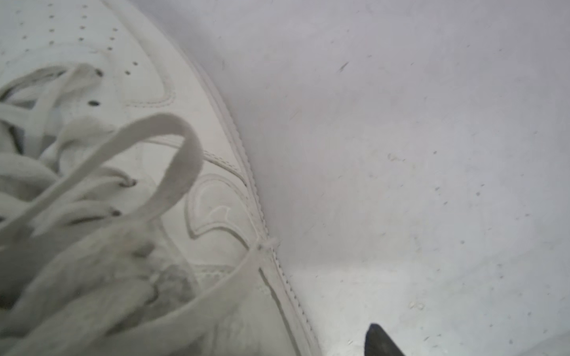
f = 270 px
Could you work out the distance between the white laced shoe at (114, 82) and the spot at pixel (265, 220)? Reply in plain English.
approx 9.8 centimetres
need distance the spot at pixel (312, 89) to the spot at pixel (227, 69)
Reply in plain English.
Around 5.4 centimetres.
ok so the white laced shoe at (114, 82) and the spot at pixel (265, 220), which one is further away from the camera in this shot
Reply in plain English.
The spot at pixel (265, 220) sits farther back.
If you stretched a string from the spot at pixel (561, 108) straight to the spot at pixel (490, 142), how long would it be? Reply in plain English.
Best guess: 4.7 centimetres.
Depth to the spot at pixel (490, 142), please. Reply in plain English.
It's roughly 16.4 centimetres from the lens.
